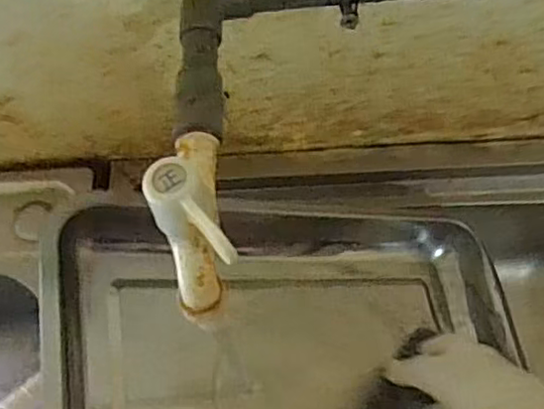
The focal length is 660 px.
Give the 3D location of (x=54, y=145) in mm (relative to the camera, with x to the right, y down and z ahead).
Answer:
(-198, -54, 606)

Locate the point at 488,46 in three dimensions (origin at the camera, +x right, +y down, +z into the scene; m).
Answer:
(0.160, -0.117, 0.482)

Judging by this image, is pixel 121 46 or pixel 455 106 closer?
pixel 121 46

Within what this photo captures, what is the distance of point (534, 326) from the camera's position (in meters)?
0.76

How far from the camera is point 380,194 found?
65.5cm

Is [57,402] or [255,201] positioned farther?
[255,201]

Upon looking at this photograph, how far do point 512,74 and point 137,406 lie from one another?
1.241ft

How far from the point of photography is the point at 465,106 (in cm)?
56.1

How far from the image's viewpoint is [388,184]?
0.65m

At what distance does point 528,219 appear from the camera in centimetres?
77.8

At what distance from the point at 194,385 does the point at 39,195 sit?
0.26 m

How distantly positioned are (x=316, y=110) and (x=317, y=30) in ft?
0.36

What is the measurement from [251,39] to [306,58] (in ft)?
0.15

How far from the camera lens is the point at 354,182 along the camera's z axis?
65.1 centimetres

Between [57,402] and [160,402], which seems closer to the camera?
[57,402]

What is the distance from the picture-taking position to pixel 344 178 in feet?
2.13

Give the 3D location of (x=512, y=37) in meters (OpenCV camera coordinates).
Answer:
(0.175, -0.122, 0.473)

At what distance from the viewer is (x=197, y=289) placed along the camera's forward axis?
0.31m

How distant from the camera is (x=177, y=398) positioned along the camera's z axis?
0.46 m

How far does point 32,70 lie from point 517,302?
0.59m

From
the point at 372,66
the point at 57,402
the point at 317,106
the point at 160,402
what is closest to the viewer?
the point at 57,402

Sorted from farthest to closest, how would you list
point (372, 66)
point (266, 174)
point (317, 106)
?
point (266, 174), point (317, 106), point (372, 66)

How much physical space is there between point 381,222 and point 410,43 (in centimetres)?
23.2
